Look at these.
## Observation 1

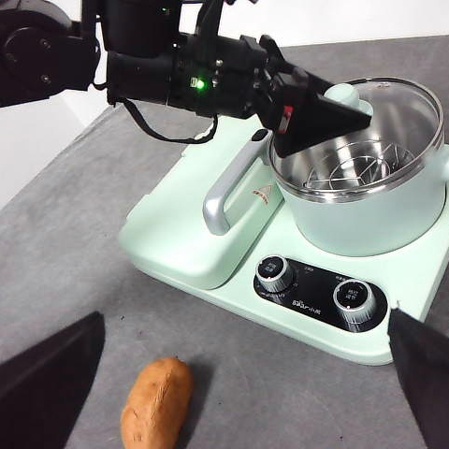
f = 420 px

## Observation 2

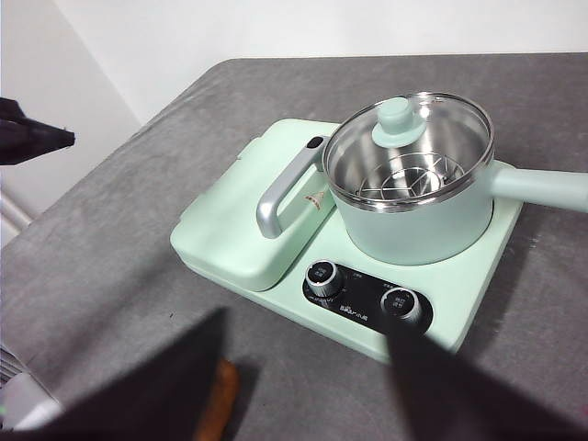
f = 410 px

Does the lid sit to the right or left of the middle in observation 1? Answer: right
